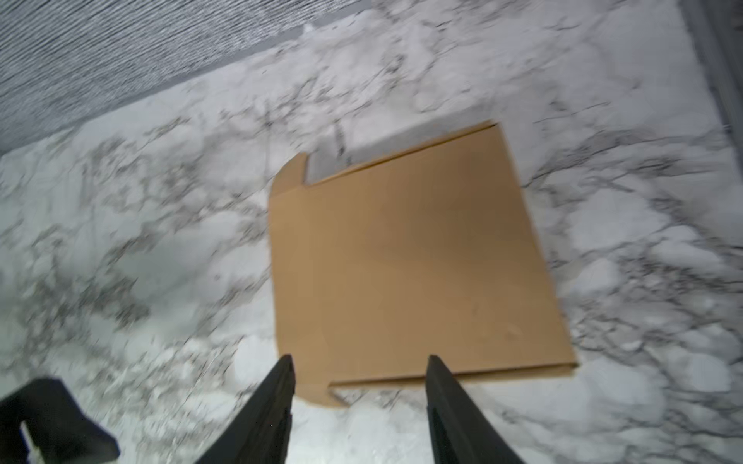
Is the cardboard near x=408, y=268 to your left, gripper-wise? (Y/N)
N
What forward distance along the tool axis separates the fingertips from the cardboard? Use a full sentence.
Along where the gripper points, the separation between its tips and the cardboard is 0.089 meters.
